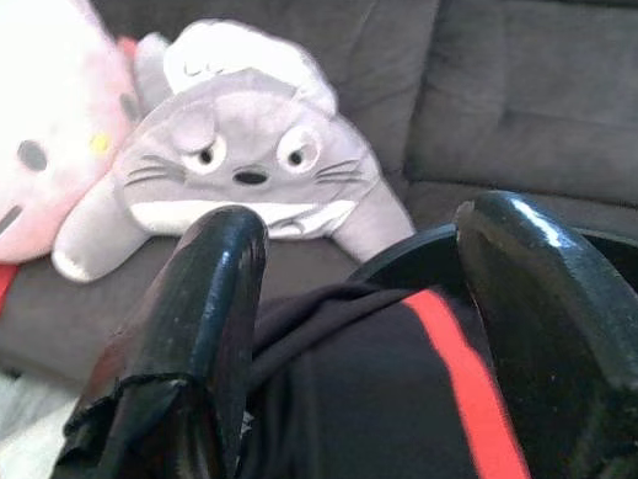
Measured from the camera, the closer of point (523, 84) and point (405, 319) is point (405, 319).
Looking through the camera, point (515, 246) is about 79 mm away.
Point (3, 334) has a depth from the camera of 771 mm.
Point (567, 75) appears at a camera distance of 844 mm.
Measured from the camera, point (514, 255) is 79 mm away.
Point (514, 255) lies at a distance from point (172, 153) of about 634 mm.
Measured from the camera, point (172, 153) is 660 mm away.
